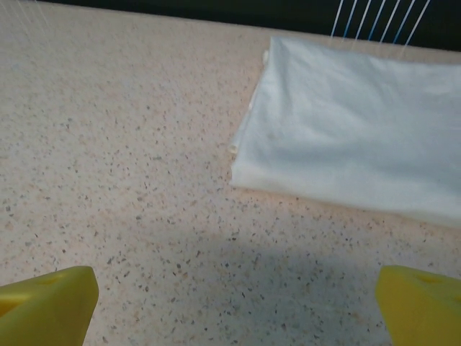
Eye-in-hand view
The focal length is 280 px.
### Does the TCP fall short of the t-shirts near (346, 144) after 11 centimetres along its heading? Answer yes or no.
yes

### Test item: indicate whether the t-shirts near (346, 144) is located left or right of the gripper. Tell me briefly.
The answer is right.

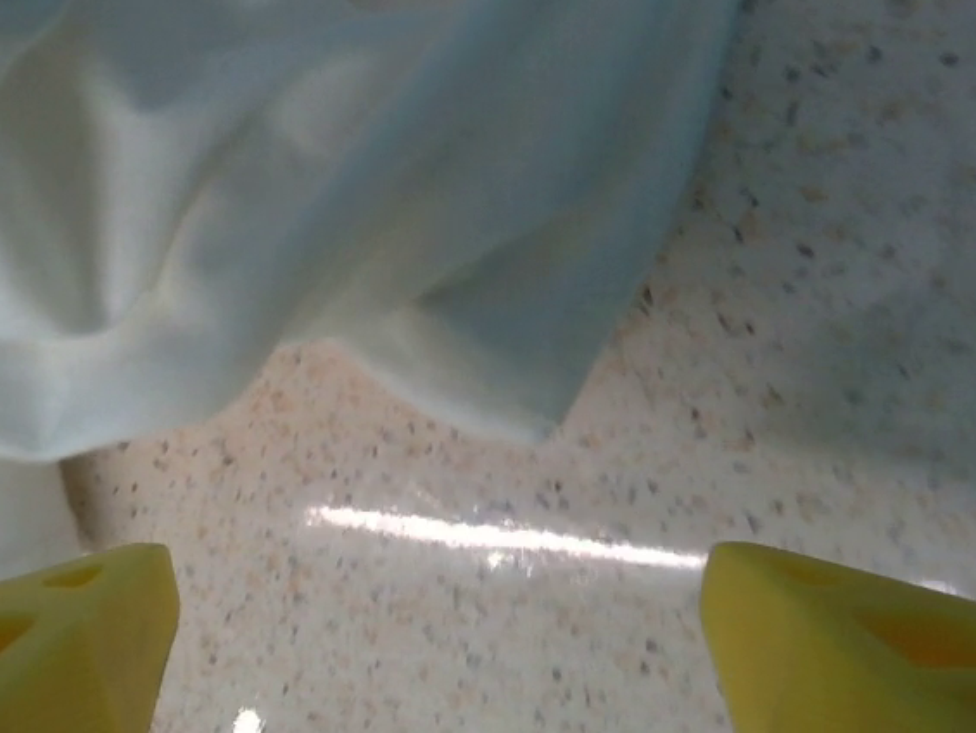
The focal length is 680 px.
### Does the TCP fall short of the t-shirt near (303, 163) after 2.6 centimetres along its heading? Answer yes or no.
yes

### Test item: indicate whether the t-shirt near (303, 163) is located left or right of the gripper. Tell me briefly.
The answer is left.

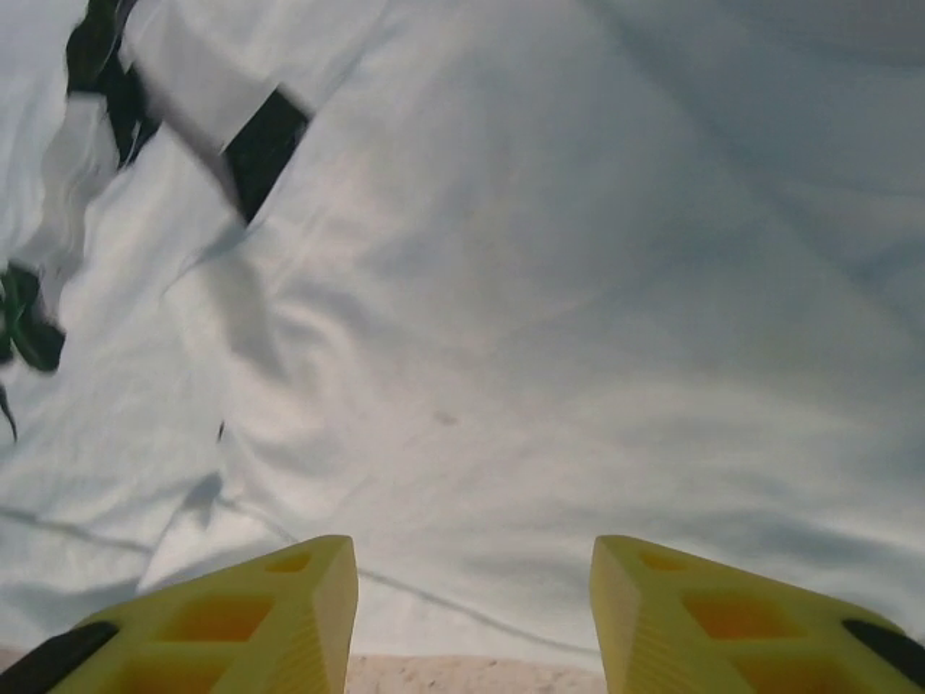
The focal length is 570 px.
### Does the TCP fall short of the shirt near (578, 318) after 4 centimetres along its heading? Answer yes or no.
yes

### Test item: indicate whether the shirt near (578, 318) is located left or right of the gripper. Tell me briefly.
The answer is right.

